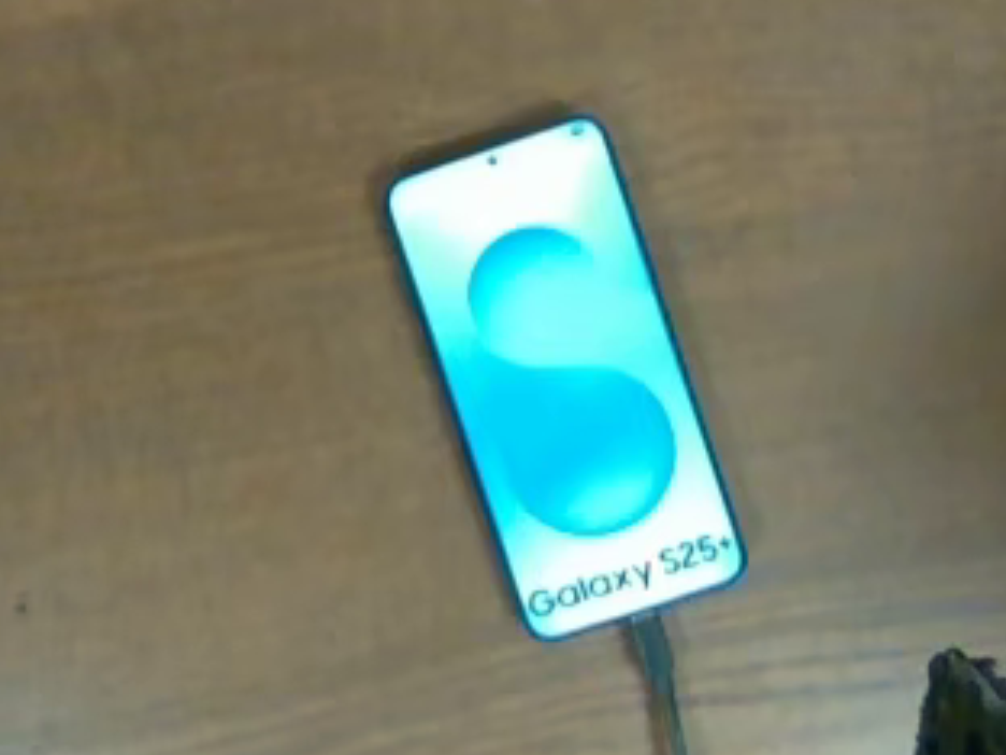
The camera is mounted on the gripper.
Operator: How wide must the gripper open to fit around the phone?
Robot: Looks like 0.074 meters.
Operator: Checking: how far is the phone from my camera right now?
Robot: About 0.338 meters.
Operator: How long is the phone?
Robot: About 0.158 meters, I think.
